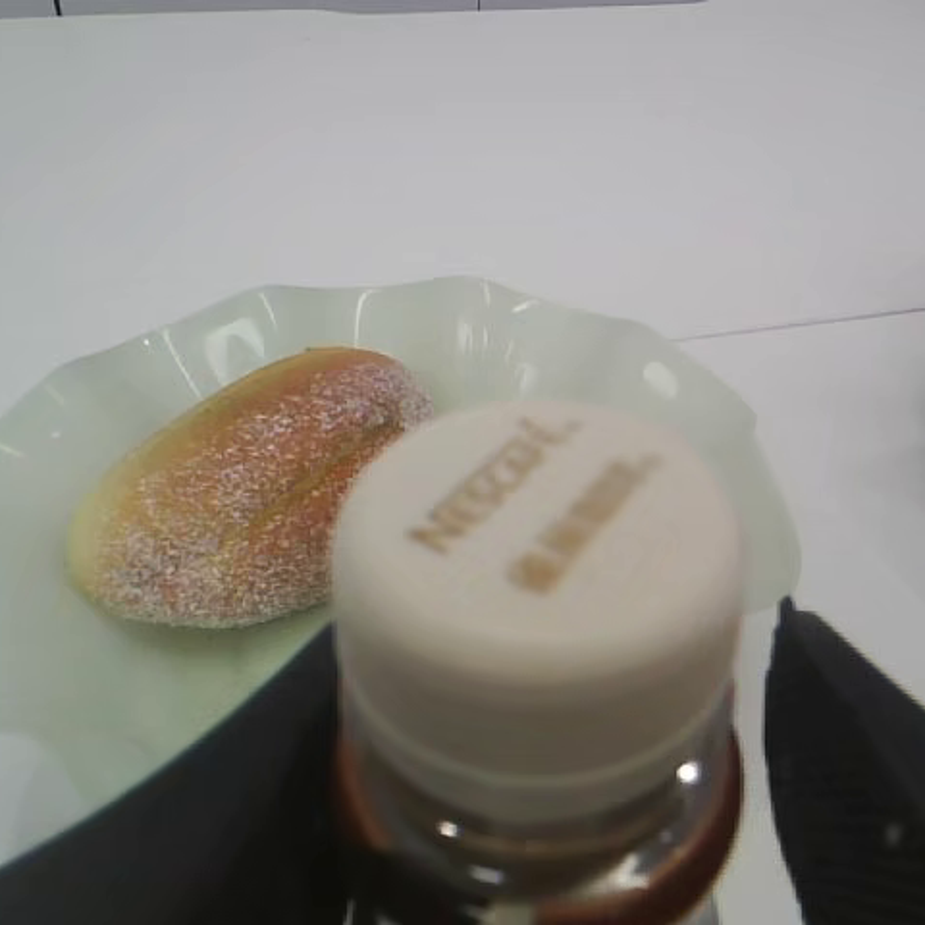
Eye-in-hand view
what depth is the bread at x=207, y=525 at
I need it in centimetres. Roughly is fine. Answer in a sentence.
From the lens, the bread at x=207, y=525 is about 24 centimetres away.
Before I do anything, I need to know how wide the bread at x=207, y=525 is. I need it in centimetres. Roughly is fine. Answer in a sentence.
The true width of the bread at x=207, y=525 is 6 centimetres.
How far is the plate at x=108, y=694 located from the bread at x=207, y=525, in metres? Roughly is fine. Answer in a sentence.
The plate at x=108, y=694 and the bread at x=207, y=525 are 0.05 metres apart.
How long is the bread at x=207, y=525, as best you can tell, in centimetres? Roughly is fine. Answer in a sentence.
The real-world length of the bread at x=207, y=525 comes to approximately 10 centimetres.
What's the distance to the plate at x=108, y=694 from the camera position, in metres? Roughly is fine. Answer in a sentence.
Relative to the camera, the plate at x=108, y=694 sits at a depth of 0.23 metres.
